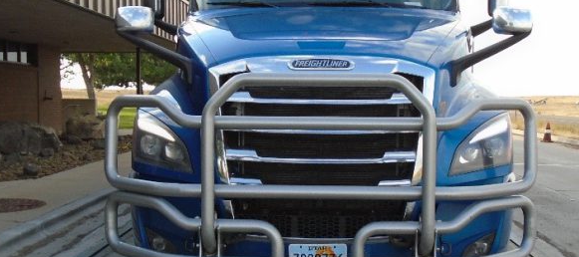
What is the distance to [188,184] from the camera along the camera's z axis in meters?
3.62

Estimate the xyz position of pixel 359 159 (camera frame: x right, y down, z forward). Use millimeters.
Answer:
(377, 170, 3753)

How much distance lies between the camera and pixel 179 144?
379 cm

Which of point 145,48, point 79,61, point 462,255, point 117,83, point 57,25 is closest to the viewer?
point 462,255

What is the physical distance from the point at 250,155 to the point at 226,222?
1.40 ft

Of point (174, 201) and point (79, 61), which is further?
point (79, 61)

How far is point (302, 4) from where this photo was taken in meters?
5.02

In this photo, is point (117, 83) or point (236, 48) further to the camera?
point (117, 83)

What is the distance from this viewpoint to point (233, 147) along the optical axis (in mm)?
3777

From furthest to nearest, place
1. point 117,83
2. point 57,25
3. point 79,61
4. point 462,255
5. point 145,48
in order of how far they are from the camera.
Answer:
point 117,83 > point 79,61 > point 57,25 > point 145,48 > point 462,255

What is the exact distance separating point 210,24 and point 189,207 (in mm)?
1502

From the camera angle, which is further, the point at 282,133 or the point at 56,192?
the point at 56,192

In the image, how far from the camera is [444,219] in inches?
143

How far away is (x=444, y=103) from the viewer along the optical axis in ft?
13.0

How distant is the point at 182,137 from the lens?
377 centimetres

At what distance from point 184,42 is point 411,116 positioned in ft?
5.23

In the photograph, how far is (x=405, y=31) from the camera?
14.5 feet

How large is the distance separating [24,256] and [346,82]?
4.01 meters

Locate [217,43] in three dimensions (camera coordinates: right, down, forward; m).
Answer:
(-0.43, -0.51, 4.25)

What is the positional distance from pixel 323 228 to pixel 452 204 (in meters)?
0.70

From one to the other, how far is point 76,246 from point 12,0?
6.04 m

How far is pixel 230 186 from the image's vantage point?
138 inches

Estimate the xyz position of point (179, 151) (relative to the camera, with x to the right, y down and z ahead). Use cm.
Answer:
(-59, 13, 378)
